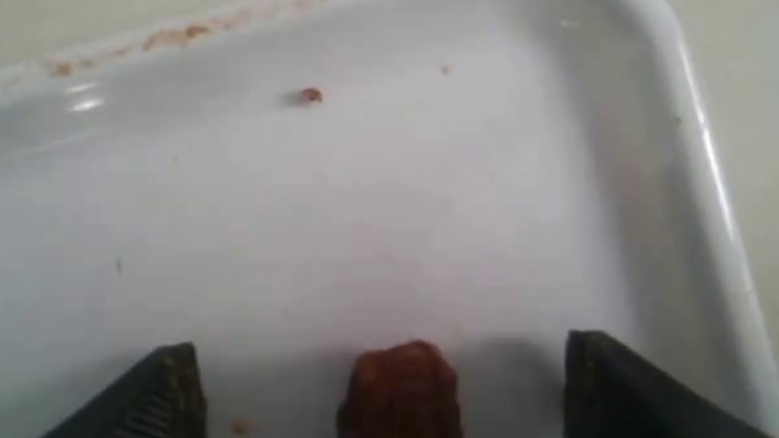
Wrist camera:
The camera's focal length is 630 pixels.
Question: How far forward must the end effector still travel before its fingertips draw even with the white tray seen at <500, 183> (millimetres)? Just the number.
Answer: 21

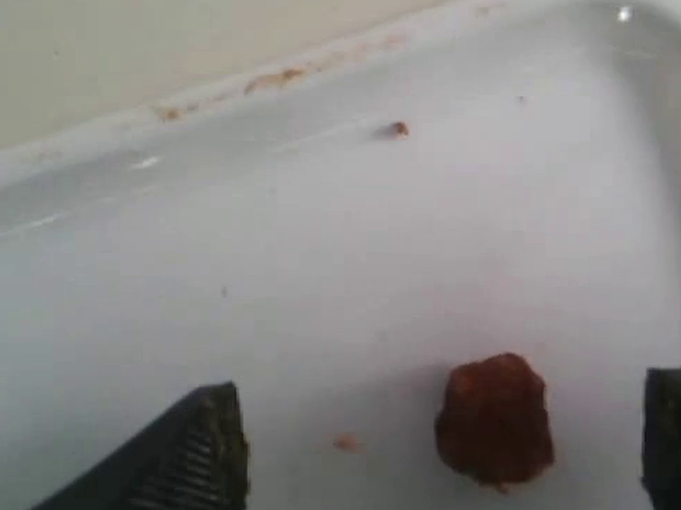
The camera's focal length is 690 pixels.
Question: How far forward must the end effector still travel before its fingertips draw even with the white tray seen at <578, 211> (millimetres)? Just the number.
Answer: 39

